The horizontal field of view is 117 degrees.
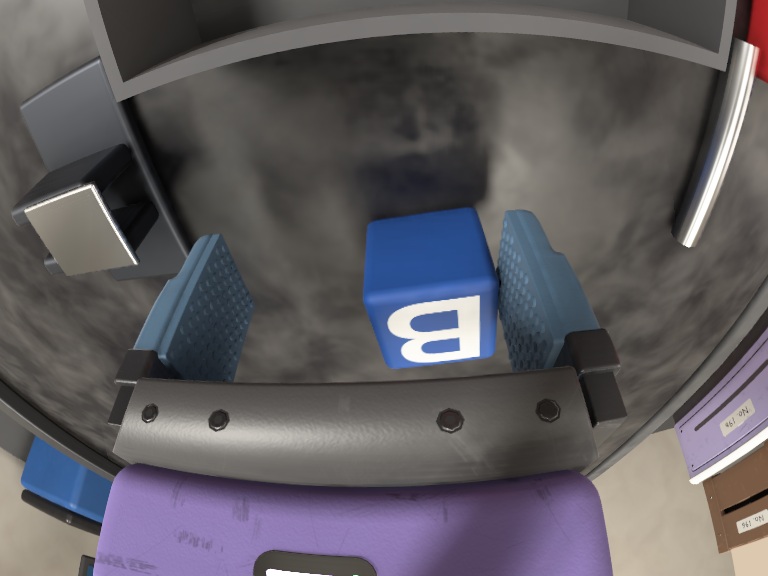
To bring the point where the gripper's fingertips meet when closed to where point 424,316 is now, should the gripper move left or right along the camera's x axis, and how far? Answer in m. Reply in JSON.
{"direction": "right", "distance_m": 0.021}

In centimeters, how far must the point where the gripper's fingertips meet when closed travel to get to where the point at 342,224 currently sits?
3.2

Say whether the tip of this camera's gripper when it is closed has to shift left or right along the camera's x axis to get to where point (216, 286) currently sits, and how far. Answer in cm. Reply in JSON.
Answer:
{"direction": "left", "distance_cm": 4.8}

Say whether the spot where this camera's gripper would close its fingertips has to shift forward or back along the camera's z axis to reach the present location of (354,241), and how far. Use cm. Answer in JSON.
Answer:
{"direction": "forward", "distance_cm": 3.1}

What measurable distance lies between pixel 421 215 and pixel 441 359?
0.189ft

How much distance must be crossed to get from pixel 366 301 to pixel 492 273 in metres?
0.042

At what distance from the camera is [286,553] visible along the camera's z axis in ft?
0.149

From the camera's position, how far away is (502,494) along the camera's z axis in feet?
0.166

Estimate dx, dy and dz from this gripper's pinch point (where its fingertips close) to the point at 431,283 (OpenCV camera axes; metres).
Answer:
(0.022, 0.008, -0.011)

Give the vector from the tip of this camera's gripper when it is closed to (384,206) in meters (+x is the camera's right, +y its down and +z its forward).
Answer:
(0.007, -0.024, 0.018)

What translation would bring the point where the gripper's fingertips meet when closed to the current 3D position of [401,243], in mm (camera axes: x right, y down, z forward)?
(13, -7, 6)

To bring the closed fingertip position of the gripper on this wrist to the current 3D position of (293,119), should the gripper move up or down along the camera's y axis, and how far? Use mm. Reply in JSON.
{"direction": "up", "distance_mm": 51}

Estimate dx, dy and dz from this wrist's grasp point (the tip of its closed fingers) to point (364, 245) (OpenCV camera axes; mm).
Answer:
(-1, -9, 33)

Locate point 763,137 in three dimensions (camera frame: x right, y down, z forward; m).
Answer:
(0.187, -0.074, 0.105)

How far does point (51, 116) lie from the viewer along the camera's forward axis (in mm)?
99

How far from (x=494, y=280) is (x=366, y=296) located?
42 mm

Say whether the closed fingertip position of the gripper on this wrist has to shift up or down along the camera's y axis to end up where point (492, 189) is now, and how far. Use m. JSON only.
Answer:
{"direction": "up", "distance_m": 0.030}

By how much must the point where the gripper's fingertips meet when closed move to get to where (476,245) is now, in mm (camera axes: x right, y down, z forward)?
(40, -6, -3)

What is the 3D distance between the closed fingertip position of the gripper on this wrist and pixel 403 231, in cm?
2.2

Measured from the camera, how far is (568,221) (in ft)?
0.497
